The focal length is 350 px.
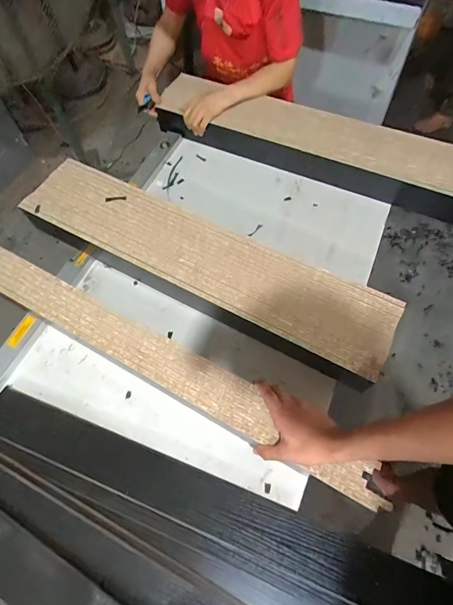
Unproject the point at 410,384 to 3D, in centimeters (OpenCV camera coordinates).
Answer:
(72.5, 32.2, 138.5)

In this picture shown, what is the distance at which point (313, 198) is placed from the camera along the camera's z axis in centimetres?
100.2

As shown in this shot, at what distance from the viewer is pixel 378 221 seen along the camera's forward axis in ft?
3.307

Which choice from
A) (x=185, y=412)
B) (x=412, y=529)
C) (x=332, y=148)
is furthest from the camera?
(x=412, y=529)

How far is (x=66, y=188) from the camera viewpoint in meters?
0.876

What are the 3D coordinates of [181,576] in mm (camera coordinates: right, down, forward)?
(-72, 436, 560)

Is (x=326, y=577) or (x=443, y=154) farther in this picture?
(x=443, y=154)

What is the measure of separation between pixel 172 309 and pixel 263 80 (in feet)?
2.399

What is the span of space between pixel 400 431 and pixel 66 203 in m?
0.840

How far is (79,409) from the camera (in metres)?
0.736

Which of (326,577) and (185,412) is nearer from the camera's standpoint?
(326,577)

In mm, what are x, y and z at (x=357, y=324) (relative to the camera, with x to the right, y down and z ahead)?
(260, 43, 699)

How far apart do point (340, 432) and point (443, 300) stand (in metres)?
1.281

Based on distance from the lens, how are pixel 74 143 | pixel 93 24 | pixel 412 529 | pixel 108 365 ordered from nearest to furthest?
pixel 108 365
pixel 412 529
pixel 74 143
pixel 93 24

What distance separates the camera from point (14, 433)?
0.696 metres

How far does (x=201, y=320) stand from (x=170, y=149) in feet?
1.878

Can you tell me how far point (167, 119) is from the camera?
3.403 ft

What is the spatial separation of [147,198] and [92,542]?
70.2cm

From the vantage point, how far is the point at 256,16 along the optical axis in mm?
841

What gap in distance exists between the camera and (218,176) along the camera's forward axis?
1047 mm

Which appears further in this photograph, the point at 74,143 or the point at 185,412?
the point at 74,143

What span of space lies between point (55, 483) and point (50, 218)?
0.573 meters

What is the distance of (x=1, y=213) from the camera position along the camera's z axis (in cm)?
197.8
